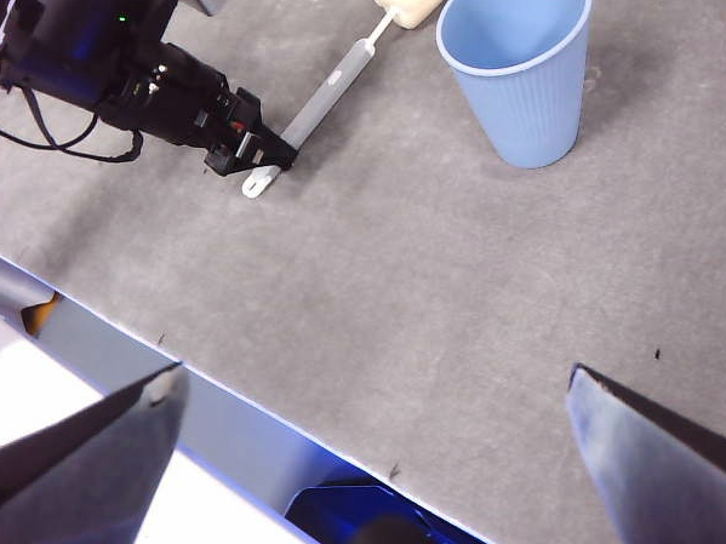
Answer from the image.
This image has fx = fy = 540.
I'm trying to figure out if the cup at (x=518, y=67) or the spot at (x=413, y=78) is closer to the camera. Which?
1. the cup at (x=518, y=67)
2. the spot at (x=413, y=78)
1
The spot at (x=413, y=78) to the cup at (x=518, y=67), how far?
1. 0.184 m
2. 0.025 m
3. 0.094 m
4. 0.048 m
1
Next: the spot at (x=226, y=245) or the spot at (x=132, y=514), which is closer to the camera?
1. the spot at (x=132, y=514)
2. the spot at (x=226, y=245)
1
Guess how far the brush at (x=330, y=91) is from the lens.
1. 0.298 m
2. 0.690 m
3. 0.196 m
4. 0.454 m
4
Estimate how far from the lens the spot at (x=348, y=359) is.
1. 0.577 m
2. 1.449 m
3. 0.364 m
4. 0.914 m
3
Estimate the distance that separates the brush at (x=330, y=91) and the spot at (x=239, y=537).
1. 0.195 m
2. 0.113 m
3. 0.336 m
3
